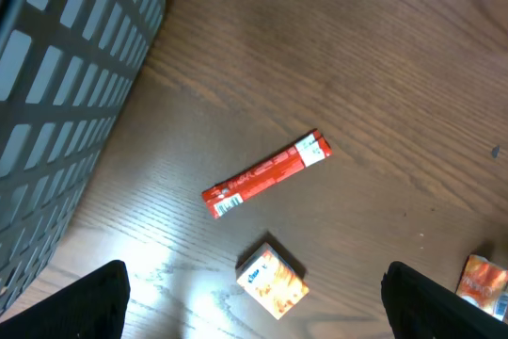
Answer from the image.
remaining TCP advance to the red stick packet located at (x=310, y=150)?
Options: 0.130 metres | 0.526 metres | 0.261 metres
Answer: 0.261 metres
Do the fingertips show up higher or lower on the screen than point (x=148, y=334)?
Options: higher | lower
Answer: higher
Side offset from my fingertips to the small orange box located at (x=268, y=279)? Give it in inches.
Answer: 0.7 inches right.
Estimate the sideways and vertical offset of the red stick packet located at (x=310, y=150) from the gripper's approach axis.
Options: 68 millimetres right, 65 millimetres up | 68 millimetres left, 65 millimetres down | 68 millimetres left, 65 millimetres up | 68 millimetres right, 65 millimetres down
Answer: 68 millimetres right, 65 millimetres down
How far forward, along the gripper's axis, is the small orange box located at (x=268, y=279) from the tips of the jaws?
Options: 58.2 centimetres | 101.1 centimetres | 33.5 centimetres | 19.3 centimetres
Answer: 19.3 centimetres
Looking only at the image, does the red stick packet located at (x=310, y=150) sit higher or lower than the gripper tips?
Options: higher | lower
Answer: higher
